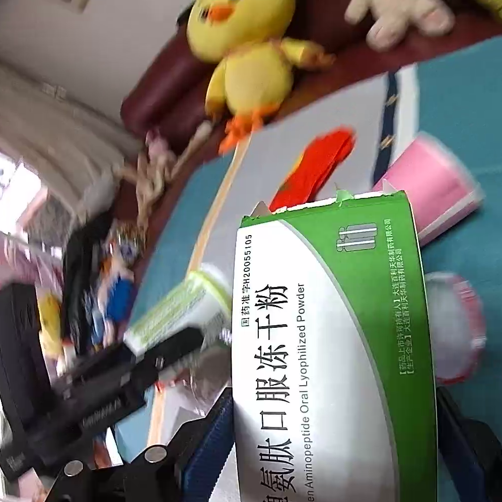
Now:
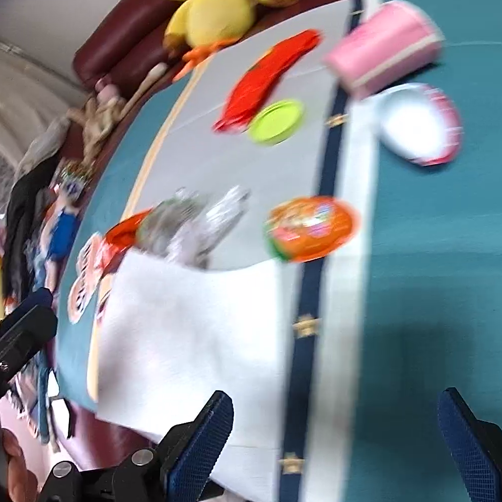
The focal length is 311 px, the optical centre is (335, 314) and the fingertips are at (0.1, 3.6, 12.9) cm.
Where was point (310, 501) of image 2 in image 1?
out of view
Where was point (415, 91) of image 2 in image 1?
[448, 284]
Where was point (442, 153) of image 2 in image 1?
[463, 372]
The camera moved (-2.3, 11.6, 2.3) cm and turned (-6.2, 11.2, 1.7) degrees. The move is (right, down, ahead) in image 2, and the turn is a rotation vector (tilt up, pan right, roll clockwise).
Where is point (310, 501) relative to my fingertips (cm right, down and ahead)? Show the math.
In image 1: out of view, so can't triangulate
Estimated depth ≈ 17.2 cm
Right of the camera ≈ -1.6 cm
Down from the camera ≈ 12.0 cm
Offset = (right, down, depth) - fingertips = (-1.6, 12.0, 17.2) - (0.1, 3.6, 12.9) = (-1.7, 8.4, 4.3) cm
Between the fingers? no
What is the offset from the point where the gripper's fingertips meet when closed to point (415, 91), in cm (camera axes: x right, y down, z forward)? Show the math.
In image 1: (448, 284)
Lens distortion: too large to triangulate
Estimated depth ≈ 17.1 cm
Right of the camera ≈ 5.6 cm
Down from the camera ≈ -15.6 cm
Offset = (right, down, depth) - fingertips = (5.6, -15.6, 17.1) - (0.1, 3.6, 12.9) = (5.5, -19.2, 4.2) cm
Between the fingers? no
